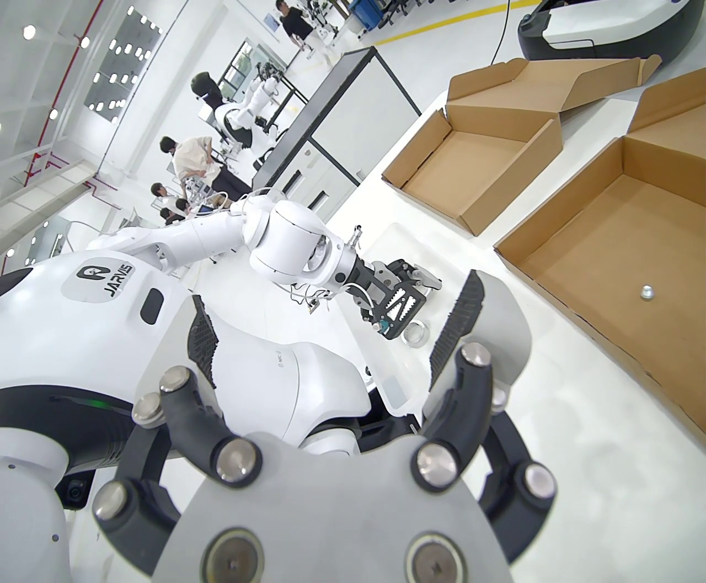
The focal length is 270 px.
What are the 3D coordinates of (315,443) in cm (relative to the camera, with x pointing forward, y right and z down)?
(47.5, -4.4, 28.8)

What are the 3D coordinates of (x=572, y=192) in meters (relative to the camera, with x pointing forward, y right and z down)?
(0.344, 0.324, -0.126)

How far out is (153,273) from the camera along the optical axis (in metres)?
0.392

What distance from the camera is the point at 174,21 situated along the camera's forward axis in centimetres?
410.7

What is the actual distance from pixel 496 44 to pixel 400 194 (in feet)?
7.156

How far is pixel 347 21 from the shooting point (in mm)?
3648

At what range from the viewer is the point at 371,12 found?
3.502 metres

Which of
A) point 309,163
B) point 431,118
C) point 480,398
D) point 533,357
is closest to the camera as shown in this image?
point 480,398

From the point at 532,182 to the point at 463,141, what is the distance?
245 mm

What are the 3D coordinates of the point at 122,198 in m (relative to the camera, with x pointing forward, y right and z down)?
(5.434, -4.537, -1.789)

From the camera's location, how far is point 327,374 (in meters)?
0.529

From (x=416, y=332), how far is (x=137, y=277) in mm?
446

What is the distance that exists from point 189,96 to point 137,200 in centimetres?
241.7

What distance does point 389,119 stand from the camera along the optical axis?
0.994 m

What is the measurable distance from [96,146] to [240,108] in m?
5.452

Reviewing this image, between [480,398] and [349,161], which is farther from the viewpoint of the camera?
[349,161]

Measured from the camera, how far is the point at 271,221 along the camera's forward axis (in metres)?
0.348

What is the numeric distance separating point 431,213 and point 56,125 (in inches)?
283.39

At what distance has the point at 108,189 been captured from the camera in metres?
5.275

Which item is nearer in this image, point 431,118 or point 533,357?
point 533,357

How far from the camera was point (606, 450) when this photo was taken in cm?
25.2

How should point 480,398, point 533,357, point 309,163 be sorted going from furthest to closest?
point 309,163, point 533,357, point 480,398
